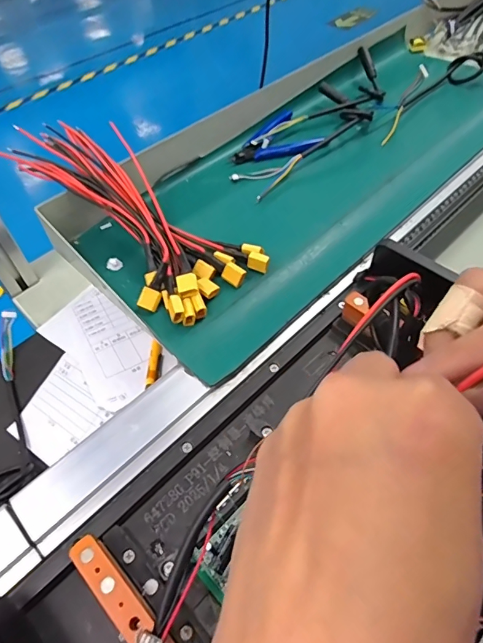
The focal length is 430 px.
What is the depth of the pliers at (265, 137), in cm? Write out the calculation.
Edges: (232, 163), (306, 119)
Actual span across the line of sight ~ 10.1 cm
Span in pixels = sqrt((306 - 232)**2 + (163 - 119)**2) = 86 px
Distance = focal length * actual span / span in pixels = 430 * 10.1 / 86 = 50.5 cm
